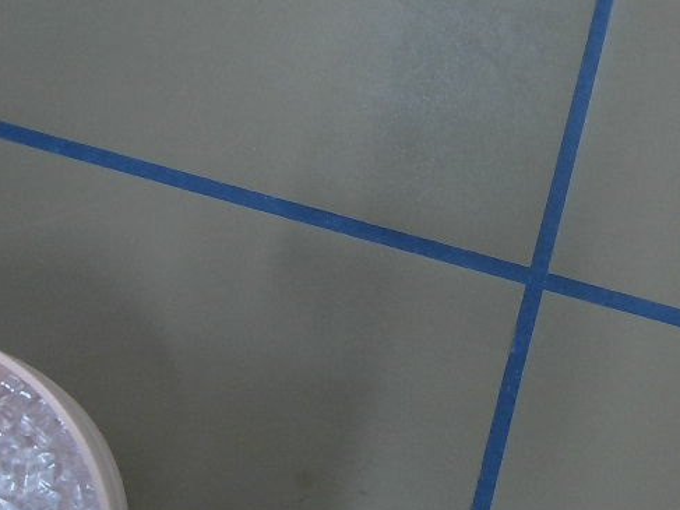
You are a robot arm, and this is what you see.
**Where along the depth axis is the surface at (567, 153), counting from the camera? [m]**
0.375m

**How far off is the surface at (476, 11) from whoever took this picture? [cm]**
39.2cm

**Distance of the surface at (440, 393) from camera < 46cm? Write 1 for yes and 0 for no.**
1

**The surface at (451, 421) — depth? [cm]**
35.1cm

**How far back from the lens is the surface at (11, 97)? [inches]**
15.4in

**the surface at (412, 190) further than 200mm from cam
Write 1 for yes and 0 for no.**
1

